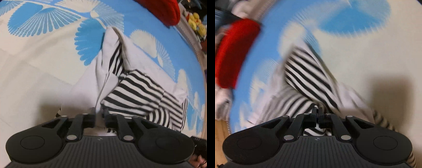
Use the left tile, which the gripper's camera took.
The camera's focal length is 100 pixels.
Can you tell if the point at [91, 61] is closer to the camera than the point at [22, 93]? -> no
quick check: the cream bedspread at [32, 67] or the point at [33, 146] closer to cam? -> the point at [33, 146]
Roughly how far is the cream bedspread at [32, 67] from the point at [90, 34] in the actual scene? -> 152 millimeters
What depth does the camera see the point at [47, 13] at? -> 178 millimeters
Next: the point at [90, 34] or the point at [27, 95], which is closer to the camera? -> the point at [27, 95]
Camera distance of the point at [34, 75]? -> 149 millimeters
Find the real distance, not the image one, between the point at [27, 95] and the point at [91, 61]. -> 146 millimeters
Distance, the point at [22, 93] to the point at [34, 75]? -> 43 millimeters
